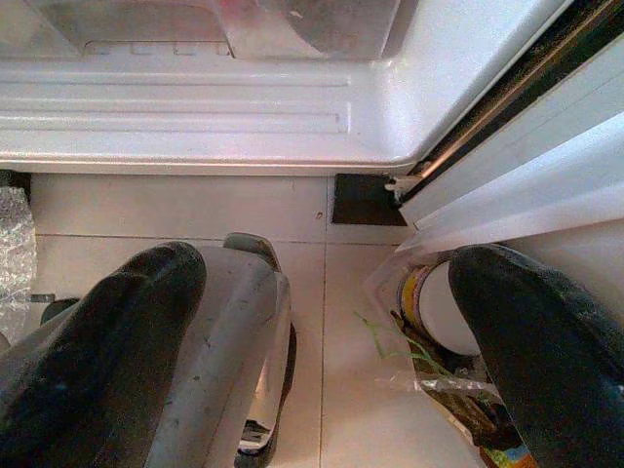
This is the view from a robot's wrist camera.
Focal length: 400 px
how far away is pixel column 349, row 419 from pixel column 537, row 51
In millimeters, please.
491 mm
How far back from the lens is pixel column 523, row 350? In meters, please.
0.075 m
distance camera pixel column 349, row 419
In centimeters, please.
54.3 cm
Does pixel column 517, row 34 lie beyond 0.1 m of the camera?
yes
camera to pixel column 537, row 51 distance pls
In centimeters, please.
21.3 cm
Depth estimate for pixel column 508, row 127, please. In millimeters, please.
219 mm
